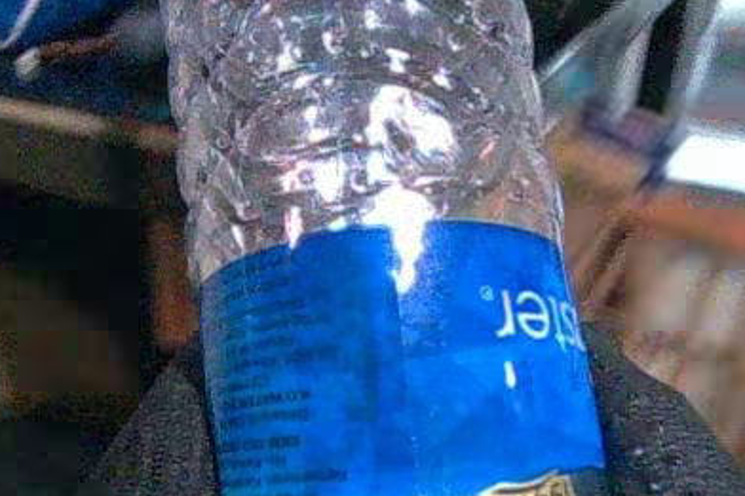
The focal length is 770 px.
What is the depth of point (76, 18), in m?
0.637
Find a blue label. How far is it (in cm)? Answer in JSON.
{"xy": [386, 377], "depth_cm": 6.8}
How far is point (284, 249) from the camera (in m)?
0.074
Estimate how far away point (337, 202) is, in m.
0.076
